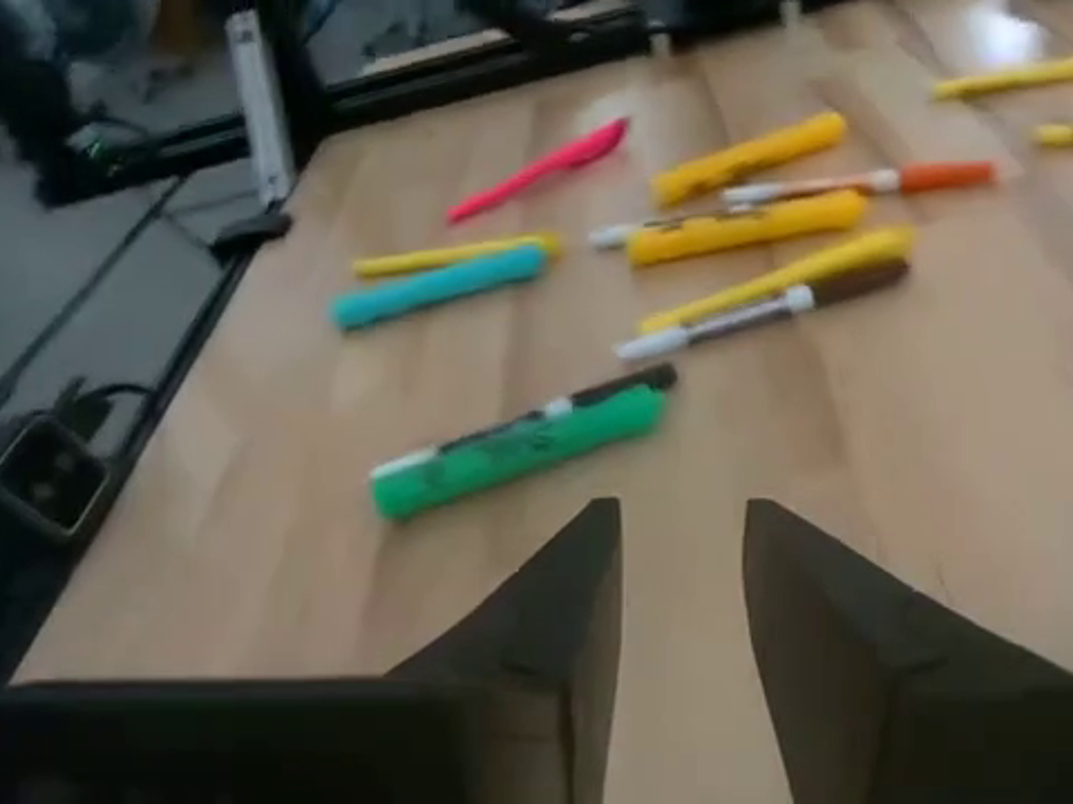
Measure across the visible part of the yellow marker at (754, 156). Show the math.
Actual span: about 12.3 cm
Opposite edges: (653, 193), (846, 123)
Apparent span = sqrt((846 - 653)^2 + (193 - 123)^2) = 205 px
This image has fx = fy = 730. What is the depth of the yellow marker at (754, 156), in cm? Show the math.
Distance = focal length * actual span / apparent span = 730 * 12.3 / 205 = 43.8 cm
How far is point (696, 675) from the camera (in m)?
0.223
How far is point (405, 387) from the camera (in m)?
0.356
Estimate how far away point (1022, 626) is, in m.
0.211
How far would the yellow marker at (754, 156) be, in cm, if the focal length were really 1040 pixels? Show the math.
Distance = focal length * actual span / apparent span = 1040 * 12.3 / 205 = 62.4 cm
